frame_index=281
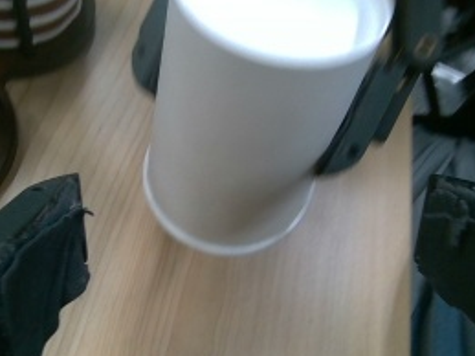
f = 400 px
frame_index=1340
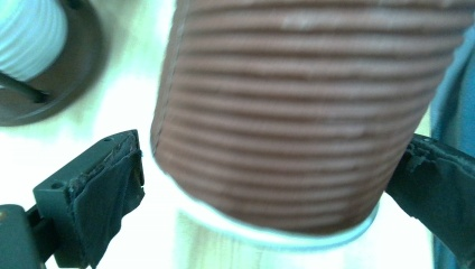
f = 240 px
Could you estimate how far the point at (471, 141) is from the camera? Looks like 15.7 centimeters.
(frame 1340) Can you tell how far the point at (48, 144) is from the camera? It's roughly 15.0 centimeters from the lens.
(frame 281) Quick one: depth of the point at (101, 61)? It's 24.7 centimeters away.
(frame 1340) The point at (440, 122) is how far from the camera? I'd estimate 18.0 centimeters.
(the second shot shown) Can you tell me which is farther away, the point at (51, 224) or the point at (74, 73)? The point at (74, 73) is the farther one.
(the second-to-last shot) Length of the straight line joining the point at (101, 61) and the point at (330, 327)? Straight line: 20.9 centimeters.
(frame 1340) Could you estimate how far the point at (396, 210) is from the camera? That's 16.7 centimeters.
